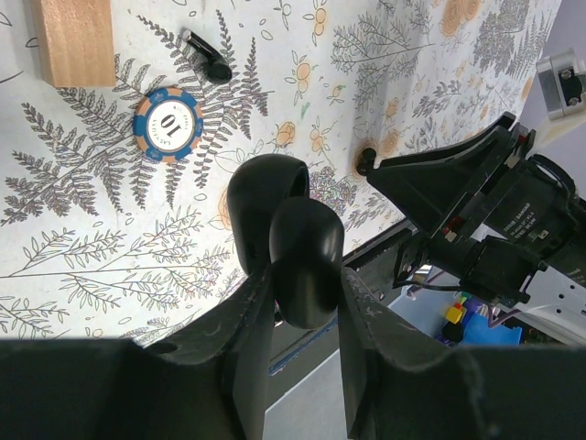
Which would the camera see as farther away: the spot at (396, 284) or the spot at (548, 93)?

the spot at (396, 284)

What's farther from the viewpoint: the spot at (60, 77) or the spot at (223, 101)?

the spot at (223, 101)

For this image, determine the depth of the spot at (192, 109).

roughly 0.218 m

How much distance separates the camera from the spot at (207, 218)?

roughly 0.262 m

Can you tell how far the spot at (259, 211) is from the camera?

roughly 0.126 m

